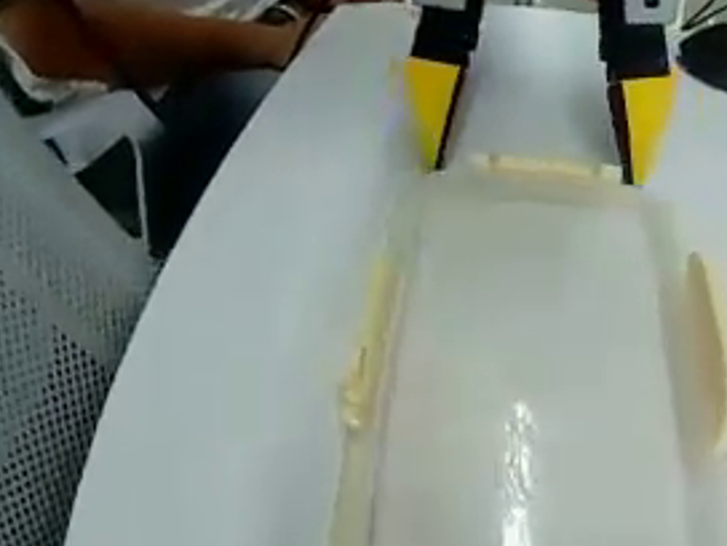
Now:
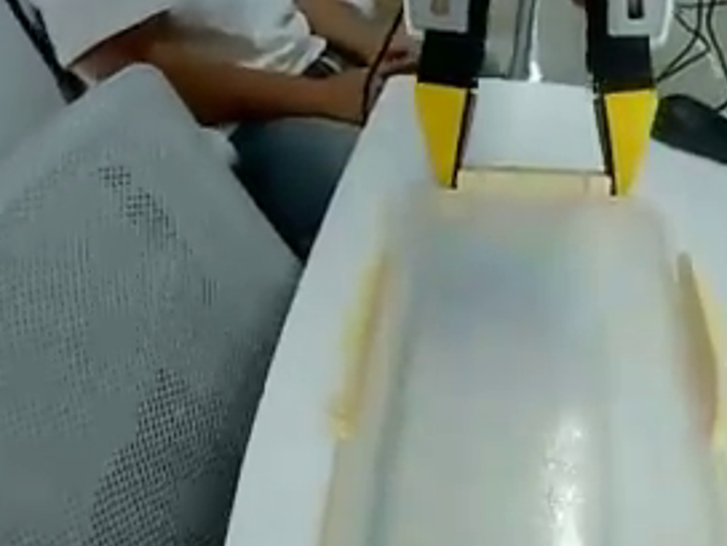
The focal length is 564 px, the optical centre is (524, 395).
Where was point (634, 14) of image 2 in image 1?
moved
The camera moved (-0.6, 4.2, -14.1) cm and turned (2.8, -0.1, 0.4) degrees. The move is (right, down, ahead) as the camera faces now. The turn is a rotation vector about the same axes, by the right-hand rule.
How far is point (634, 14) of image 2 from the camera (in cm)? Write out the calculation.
Match in image 1: it moved, so can't triangulate
Estimated depth ~ 17.1 cm
